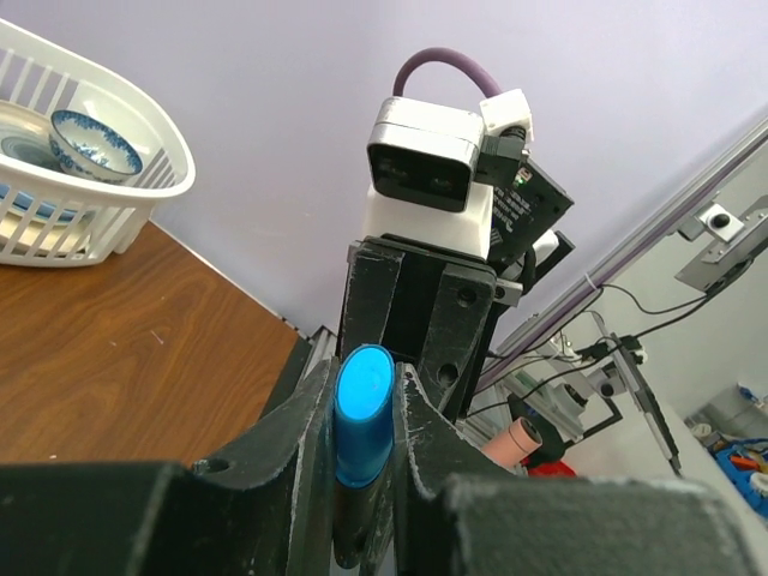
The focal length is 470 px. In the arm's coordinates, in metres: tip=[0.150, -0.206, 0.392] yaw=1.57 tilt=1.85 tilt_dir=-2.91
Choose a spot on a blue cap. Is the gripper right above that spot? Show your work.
Blue cap: at (366, 377)
Where the gripper would land: below the image
Offset right in the image: about -0.007 m
Offset up in the image: about -0.020 m, ignoring height (the point only appears above the landing spot because of the viewpoint)
Image right, in the arm's axes = (cos(yaw), sin(yaw)) = (cos(1.57), sin(1.57)) = (0.001, 1.000)
Image up, in the arm's axes = (-sin(yaw), cos(yaw)) = (-1.000, 0.001)
Move = offset right * image right + offset up * image up = -0.007 * (0.001, 1.000) + (-0.020) * (-1.000, 0.001) = (0.020, -0.007) m
Goal = tip + move = (0.150, -0.206) + (0.020, -0.007) = (0.170, -0.213) m
Distance to move = sqrt(0.020^2 + (-0.007)^2) = 0.021 m
Lined up (within 0.02 m)? 0.021 >= 0.02, so no
